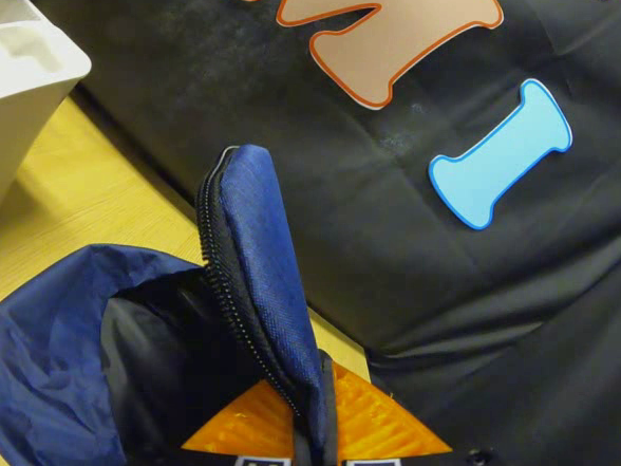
- From this vantage point, how far off is the spot at pixel (560, 238), in cm?
- 55.2 centimeters
- How far would I have to move to get from the spot at pixel (73, 50) to the spot at pixel (303, 219) in a straight line, in cm?
- 43.6 centimeters
- Depth estimate for the spot at pixel (331, 297), please. [cm]
- 64.7 centimeters
- what is distance of the spot at pixel (73, 50) to the camera
[cm]
- 19.8 centimeters
- From the camera, how far is the spot at pixel (303, 219), in cm?
- 55.3 centimeters
- Find the distance between the spot at pixel (300, 341) and the camera. [cm]
- 10.5 centimeters
- Distance from the spot at pixel (300, 341) to the spot at pixel (560, 238), in cm?
- 68.1 centimeters
